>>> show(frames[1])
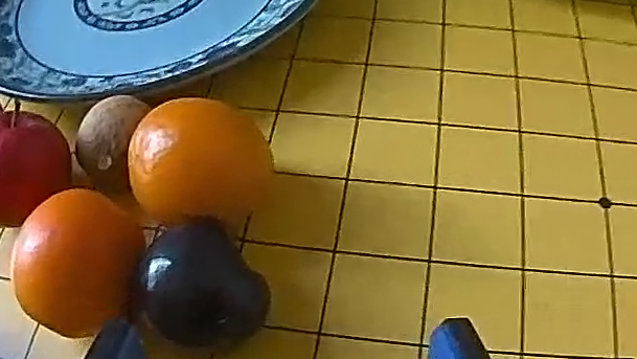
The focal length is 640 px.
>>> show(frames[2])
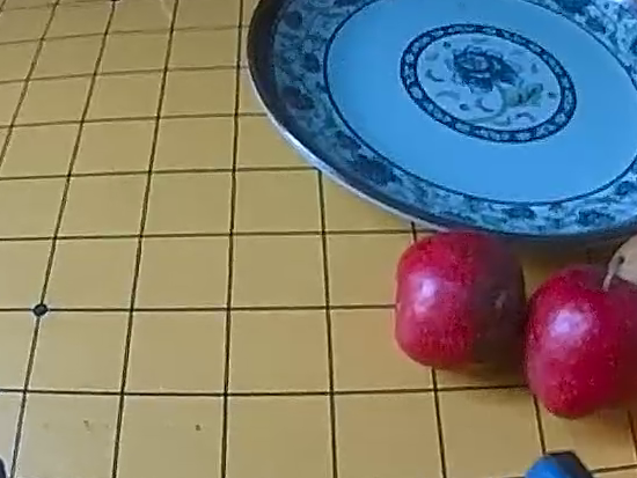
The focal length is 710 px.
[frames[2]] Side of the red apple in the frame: right.
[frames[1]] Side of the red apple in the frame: left.
